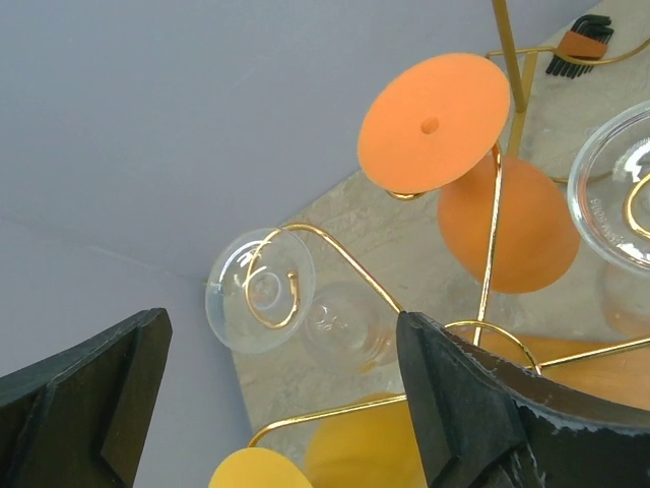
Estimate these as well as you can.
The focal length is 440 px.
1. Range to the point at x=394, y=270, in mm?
572mm.
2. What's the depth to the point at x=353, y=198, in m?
Close to 0.63m.
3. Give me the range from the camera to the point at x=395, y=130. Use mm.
It's roughly 225mm from the lens.
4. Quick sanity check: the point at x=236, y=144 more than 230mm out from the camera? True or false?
true
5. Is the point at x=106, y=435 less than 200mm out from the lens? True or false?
true
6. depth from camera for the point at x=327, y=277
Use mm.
Roughly 620mm.
